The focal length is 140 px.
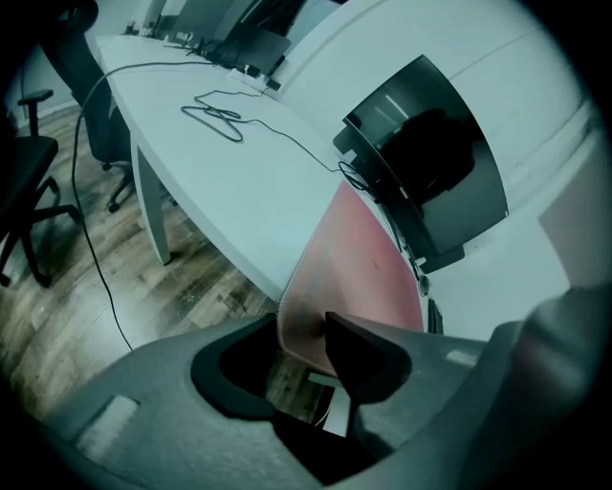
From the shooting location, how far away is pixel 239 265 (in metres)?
0.105

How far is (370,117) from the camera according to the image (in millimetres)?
339

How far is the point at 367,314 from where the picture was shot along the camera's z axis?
0.157m

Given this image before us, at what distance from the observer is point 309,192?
206mm

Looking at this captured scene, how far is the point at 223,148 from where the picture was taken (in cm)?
13.3

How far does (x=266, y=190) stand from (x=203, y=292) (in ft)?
2.583

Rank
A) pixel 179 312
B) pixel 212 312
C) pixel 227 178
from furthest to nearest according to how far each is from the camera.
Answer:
pixel 212 312, pixel 179 312, pixel 227 178

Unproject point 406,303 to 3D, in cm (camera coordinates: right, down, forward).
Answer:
(23.9, 14.0, 28.0)

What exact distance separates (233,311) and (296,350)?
804 mm

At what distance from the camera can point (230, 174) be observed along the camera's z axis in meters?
0.124

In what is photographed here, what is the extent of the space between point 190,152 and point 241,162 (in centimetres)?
5.4

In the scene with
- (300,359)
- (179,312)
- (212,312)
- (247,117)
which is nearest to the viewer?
(300,359)

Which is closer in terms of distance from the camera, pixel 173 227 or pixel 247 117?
pixel 247 117

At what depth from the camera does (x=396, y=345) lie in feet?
0.151

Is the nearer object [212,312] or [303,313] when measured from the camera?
[303,313]

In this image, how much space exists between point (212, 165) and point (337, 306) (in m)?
0.177

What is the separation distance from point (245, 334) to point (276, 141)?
0.935 feet

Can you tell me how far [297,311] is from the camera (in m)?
0.105

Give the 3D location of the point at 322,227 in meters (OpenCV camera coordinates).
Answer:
(0.024, -0.020, 0.179)

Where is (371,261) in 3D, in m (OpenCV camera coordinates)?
(0.115, 0.031, 0.232)

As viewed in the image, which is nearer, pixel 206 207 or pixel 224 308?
pixel 206 207

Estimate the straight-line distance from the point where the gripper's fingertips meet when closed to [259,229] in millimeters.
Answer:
80

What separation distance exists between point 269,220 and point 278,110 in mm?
478

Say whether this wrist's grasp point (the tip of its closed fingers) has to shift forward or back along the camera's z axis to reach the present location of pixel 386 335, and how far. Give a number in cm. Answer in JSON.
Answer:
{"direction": "back", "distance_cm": 5.5}

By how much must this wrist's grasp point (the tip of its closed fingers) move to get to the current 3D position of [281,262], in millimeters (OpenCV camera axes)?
(-26, -37, 8)

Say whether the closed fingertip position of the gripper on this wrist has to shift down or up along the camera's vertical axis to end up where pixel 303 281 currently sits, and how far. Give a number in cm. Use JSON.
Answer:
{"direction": "up", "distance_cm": 2.0}

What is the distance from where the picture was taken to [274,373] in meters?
0.679
